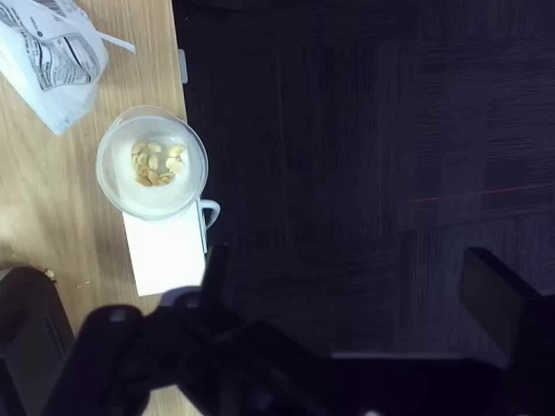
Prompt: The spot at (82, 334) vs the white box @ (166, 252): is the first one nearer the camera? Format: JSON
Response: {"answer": true}

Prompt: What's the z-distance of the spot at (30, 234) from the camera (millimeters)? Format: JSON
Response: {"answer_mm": 468}

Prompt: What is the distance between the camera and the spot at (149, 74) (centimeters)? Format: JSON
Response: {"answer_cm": 45.1}

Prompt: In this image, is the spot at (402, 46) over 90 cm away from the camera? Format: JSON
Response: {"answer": true}

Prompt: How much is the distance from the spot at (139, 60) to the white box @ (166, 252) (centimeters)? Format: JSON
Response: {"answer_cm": 20.4}

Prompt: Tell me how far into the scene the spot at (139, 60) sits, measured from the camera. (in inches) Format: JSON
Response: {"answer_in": 17.5}

